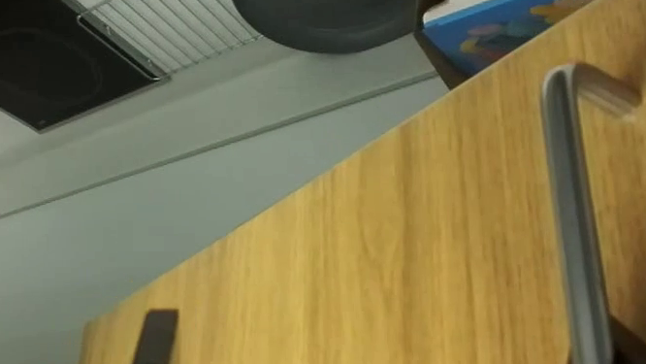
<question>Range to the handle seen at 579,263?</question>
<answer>16cm</answer>
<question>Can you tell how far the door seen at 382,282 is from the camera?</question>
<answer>25cm</answer>
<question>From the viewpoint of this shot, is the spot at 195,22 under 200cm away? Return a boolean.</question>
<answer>true</answer>
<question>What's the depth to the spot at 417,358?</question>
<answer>23cm</answer>
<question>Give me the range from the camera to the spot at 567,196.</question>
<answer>16cm</answer>
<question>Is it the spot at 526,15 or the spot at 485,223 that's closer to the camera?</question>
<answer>the spot at 485,223</answer>
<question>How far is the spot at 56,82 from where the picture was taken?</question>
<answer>106cm</answer>
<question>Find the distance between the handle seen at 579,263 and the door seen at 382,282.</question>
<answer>10cm</answer>
